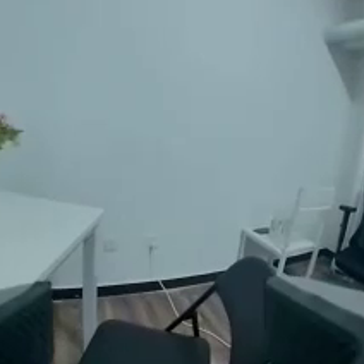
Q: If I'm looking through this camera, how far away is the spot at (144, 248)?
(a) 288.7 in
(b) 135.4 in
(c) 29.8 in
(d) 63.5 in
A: d
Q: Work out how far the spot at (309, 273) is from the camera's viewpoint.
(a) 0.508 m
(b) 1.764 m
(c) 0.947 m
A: b
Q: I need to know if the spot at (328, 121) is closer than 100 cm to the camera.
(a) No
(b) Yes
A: a
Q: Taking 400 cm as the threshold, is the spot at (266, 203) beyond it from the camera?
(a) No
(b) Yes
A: a
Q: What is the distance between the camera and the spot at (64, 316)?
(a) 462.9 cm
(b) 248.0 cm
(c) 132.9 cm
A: c
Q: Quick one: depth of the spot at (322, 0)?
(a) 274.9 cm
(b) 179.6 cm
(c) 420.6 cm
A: b
